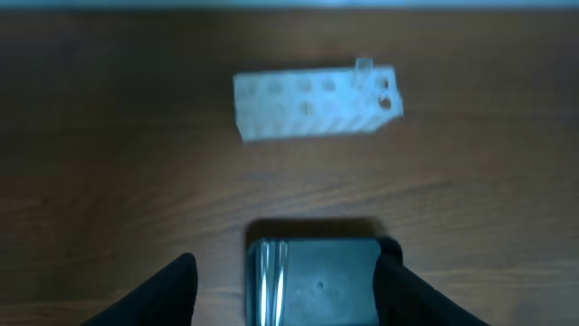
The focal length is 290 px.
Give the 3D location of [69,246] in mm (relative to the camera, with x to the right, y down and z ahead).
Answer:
(-263, 102, 357)

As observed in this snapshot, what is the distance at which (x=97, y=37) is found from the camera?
0.394m

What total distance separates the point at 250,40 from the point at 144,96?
16.3 cm

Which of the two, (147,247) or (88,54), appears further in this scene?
(88,54)

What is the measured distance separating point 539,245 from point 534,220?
3.4 cm

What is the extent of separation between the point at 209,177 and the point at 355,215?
0.198 m

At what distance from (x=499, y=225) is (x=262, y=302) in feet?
1.104

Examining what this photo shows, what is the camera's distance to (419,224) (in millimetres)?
392

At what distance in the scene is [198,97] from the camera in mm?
394

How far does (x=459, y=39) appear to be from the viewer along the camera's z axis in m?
0.436

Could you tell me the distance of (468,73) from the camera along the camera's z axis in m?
0.430

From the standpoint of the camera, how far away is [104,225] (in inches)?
14.35

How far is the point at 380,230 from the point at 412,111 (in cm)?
17.3

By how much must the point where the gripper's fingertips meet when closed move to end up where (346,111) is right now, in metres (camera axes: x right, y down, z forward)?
(0.069, -0.092, 0.222)

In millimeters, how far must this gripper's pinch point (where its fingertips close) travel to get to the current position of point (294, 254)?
286

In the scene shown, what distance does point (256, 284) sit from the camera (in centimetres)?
35.8

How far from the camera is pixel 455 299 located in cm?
38.1

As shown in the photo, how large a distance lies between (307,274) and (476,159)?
286mm

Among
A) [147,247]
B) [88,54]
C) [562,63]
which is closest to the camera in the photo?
[147,247]

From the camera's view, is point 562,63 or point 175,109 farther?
point 562,63

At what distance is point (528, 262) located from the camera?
396mm

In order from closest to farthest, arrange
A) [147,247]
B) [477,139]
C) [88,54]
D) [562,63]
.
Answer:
[147,247] < [88,54] < [477,139] < [562,63]

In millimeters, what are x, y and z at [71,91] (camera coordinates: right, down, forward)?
(-278, -96, 382)

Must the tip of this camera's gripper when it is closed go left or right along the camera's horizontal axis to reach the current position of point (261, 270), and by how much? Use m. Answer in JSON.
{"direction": "left", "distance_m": 0.028}

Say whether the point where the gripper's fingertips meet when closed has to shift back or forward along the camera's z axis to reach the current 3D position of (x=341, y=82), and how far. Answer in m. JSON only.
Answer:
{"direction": "forward", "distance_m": 0.221}

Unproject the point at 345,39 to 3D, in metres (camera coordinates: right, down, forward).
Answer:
(0.089, -0.179, 0.422)

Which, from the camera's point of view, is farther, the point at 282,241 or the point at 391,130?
the point at 391,130
